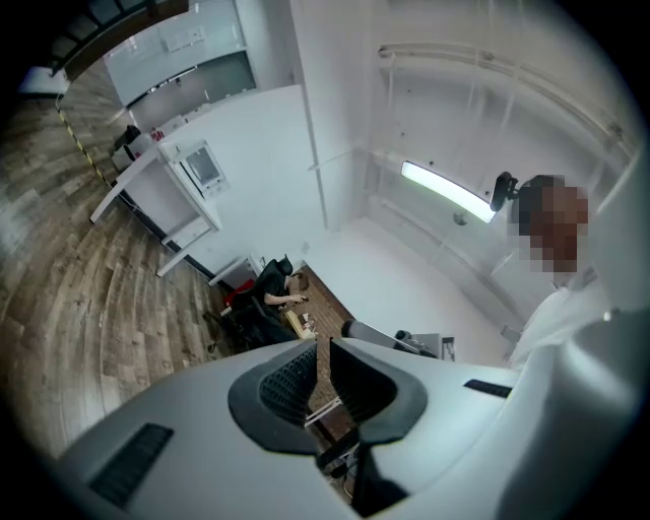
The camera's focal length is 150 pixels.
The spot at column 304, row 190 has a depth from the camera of 2.18 m.
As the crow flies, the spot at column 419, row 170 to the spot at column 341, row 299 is 2.19 m.
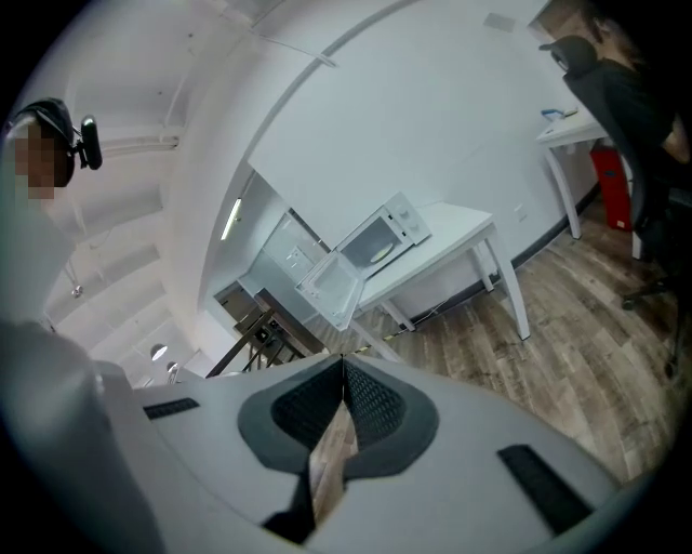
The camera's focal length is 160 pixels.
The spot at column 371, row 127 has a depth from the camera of 0.87 m.
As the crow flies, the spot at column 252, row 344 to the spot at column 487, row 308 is 3.57 m.
